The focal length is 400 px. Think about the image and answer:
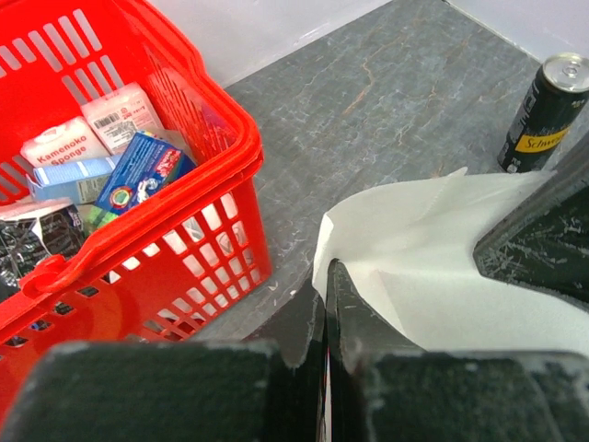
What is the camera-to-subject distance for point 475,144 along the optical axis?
0.51 m

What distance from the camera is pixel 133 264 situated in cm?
28.8

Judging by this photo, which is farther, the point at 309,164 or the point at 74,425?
the point at 309,164

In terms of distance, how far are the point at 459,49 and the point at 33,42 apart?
0.56m

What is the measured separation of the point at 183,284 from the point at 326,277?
24.4 centimetres

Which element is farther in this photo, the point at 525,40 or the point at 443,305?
the point at 525,40

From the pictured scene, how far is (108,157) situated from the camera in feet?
1.63

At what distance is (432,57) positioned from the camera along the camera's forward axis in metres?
0.61

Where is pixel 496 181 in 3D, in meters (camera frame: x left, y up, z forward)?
(-0.065, 0.013, 0.123)

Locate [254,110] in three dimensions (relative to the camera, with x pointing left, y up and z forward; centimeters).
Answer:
(5.9, 16.7, 60.9)

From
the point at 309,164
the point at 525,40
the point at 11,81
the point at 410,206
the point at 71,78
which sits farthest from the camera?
the point at 525,40

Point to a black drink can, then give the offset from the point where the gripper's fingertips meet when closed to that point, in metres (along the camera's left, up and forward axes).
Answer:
[548, 110], offset (-0.244, 0.131, 0.229)

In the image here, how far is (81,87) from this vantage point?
46.4 cm

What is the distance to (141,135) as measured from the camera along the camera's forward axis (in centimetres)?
44.4

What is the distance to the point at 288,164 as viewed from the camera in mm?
547

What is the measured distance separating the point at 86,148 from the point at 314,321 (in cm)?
47.2

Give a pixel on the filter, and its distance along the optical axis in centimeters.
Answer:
(438, 253), 14.5 centimeters

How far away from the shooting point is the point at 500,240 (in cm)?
12.2

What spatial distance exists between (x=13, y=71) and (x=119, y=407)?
19.65 inches
